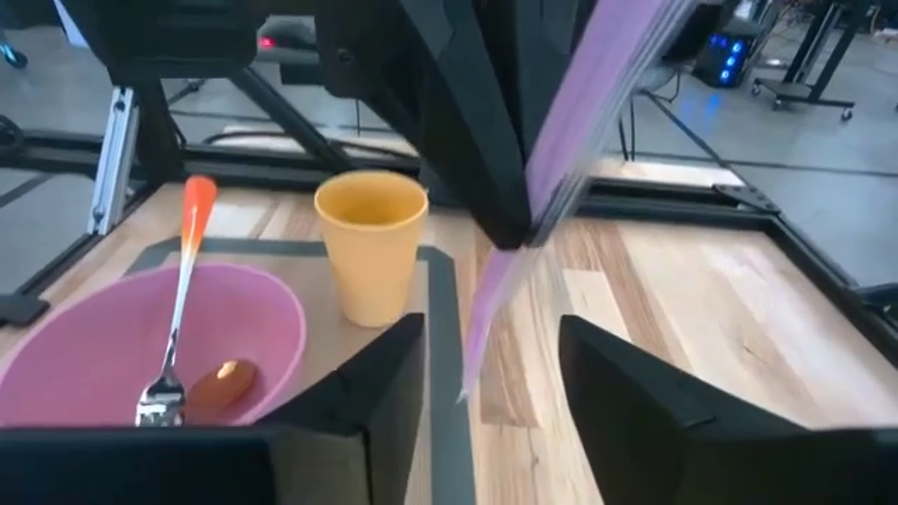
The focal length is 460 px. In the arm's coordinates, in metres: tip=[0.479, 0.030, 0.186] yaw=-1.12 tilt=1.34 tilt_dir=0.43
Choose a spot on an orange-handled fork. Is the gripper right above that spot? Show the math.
Orange-handled fork: at (185, 288)
Spot straight below the gripper: below the picture
Offset right in the picture ≈ -0.173 m
Offset up in the picture ≈ 0.152 m
Picture right, in the arm's axes = (cos(yaw), sin(yaw)) = (cos(-1.12), sin(-1.12)) = (0.436, -0.900)
Picture up, in the arm's axes = (-sin(yaw), cos(yaw)) = (0.900, 0.436)
Move = offset right · picture right + offset up · picture up = -0.173 · (0.436, -0.900) + 0.152 · (0.900, 0.436) = (0.061, 0.222) m
Target = tip + move = (0.479, 0.030) + (0.061, 0.222) = (0.540, 0.252) m
Distance to move = √(0.061² + 0.222²) = 0.230 m
Lined up (within 0.02 m)? 0.230 ≥ 0.02, so no
